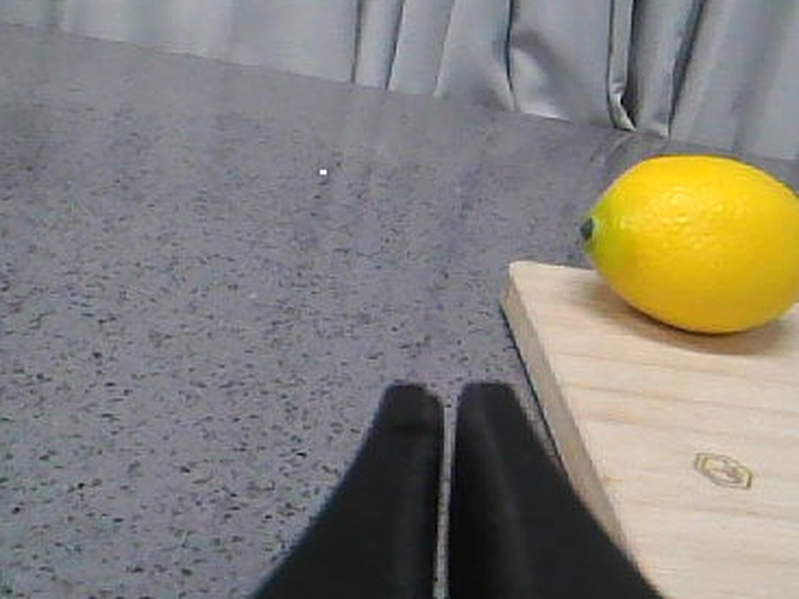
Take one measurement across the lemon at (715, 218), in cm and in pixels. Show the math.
Actual size ≈ 6.6 cm
Edges: (659, 318), (747, 163)
Size in pixels = √((747 - 659)² + (318 - 163)²) = 178 px
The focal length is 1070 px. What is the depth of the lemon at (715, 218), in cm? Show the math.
Distance = focal length · actual size / size in pixels = 1070 · 6.6 / 178 = 39.7 cm
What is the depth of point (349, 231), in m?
0.480
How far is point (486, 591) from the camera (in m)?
0.083
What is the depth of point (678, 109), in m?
0.783
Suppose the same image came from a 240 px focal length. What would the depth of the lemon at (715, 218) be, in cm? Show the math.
Distance = focal length · actual size / size in pixels = 240 · 6.6 / 178 = 8.9 cm
